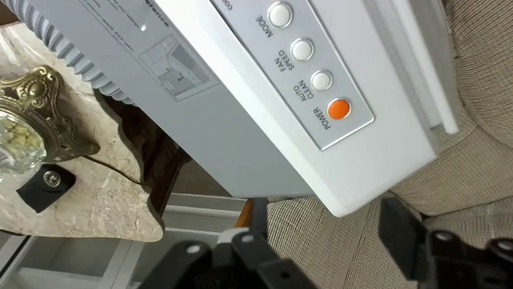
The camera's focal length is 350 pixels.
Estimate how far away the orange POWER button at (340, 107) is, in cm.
24.3
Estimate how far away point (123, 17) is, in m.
0.240
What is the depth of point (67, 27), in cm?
26.7
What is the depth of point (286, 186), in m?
0.344
